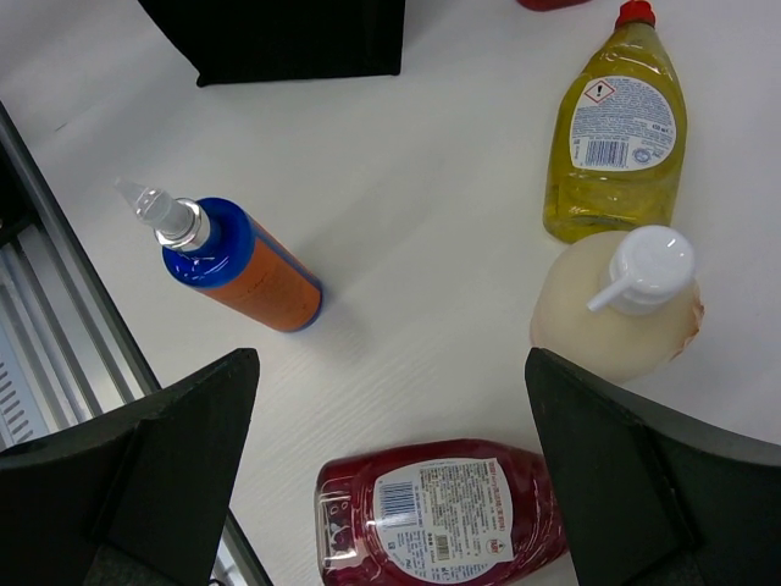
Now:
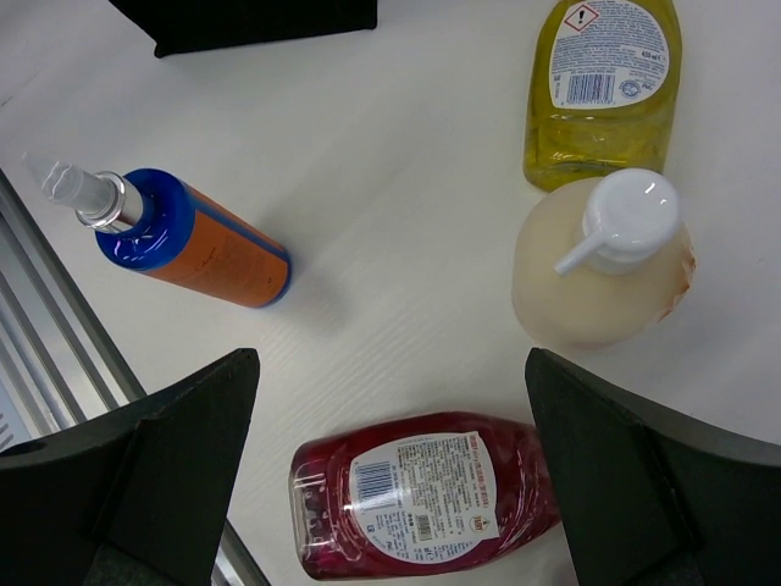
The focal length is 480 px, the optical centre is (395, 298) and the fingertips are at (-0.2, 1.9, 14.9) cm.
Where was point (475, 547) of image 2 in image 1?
[490, 569]
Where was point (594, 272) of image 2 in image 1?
[617, 312]
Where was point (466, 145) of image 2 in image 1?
[490, 195]
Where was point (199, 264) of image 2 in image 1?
[252, 286]
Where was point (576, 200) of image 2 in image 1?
[602, 250]
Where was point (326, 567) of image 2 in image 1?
[346, 582]
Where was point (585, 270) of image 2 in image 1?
[609, 310]
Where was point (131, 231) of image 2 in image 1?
[196, 251]
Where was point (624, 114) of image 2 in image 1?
[635, 177]
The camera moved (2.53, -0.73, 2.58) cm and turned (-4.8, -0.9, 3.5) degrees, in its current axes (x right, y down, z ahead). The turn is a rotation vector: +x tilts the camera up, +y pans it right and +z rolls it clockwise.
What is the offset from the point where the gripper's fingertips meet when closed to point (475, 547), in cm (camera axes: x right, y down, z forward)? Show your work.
Match in image 1: (490, 569)
Lens distortion: small
Without the rotation = (490, 569) rotated by (4.8, 0.9, -3.5) degrees = (508, 513)
Disparity in y = 513 - 547 = -34 px
Pixels from centre = 513 - 298 = 215 px
Depth = (focal length · move down - pixels from centre · move ahead) / disparity = (480 · (-0.73) - 215 · 2.58) / (-34) = (-350.4 - 554.7) / (-34) = -905.1 / (-34) = 26.6 cm
Right of the camera ≈ 4.5 cm
Down from the camera ≈ 14.0 cm
From the fingertips = (right, down, depth) - fingertips = (4.5, 14.0, 26.6) - (-0.2, 1.9, 14.9) = (4.7, 12.1, 11.7) cm
If I closed now, would that point be between the fingertips? no
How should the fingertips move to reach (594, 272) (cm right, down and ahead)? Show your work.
Match in image 1: (617, 312)
Lens distortion: small
Without the rotation = (617, 312) rotated by (4.8, 0.9, -3.5) degrees = (626, 258)
Disparity in x = 626 - 594 = 32 px
Pixels from centre = 626 - 395 = 231 px
Depth = (focal length · move right - pixels from centre · move ahead) / disparity = (480 · 2.53 - 231 · 2.58) / 32 = (1214.4 - 595.98) / 32 = 618.42 / 32 = 19.3 cm
Right of the camera = (x - centre x) · depth / focal length = (594 - 395) · 19.3 / 480 = 8.0 cm
Down from the camera = (y - centre y) · depth / focal length = (272 - 298) · 19.3 / 480 = -1.0 cm
From the fingertips = (right, down, depth) - fingertips = (8.0, -1.0, 19.3) - (-0.2, 1.9, 14.9) = (8.2, -2.9, 4.4) cm
If I closed now, would that point be between the fingertips? no
